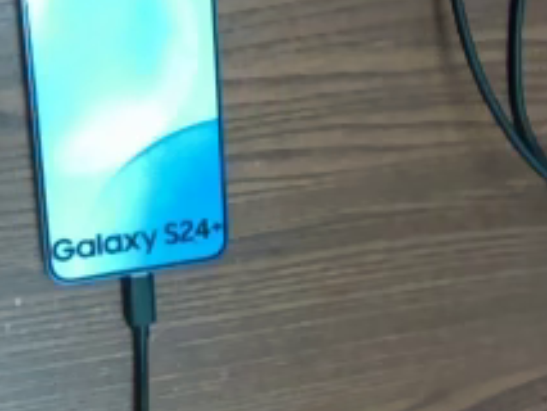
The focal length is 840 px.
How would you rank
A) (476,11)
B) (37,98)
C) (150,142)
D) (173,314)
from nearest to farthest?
(37,98) < (150,142) < (173,314) < (476,11)

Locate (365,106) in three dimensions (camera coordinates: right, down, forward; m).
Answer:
(0.037, -0.042, 0.373)

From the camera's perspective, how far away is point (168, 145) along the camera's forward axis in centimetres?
32.4

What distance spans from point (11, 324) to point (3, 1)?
0.413 feet

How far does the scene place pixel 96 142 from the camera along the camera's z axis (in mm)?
311

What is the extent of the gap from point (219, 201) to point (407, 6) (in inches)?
4.60

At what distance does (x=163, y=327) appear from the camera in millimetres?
350

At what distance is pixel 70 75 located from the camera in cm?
30.1

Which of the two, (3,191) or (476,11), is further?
(476,11)

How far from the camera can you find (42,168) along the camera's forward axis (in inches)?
11.98

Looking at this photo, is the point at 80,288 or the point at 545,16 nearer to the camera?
the point at 80,288

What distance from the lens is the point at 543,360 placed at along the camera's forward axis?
449mm

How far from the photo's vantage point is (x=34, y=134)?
0.302 meters

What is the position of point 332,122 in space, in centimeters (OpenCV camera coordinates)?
(2.3, -3.5, 36.7)

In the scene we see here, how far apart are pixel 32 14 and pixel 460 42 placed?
19.1cm

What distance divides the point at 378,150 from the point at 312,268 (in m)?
0.058

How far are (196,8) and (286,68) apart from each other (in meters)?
0.051

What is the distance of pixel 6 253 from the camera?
0.311 meters

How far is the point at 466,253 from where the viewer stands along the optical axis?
41.4 cm

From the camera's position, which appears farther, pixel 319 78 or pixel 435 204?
pixel 435 204

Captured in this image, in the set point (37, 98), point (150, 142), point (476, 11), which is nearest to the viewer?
point (37, 98)

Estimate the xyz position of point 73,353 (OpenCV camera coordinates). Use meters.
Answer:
(-0.081, 0.060, 0.333)

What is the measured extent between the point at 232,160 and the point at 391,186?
3.04 inches
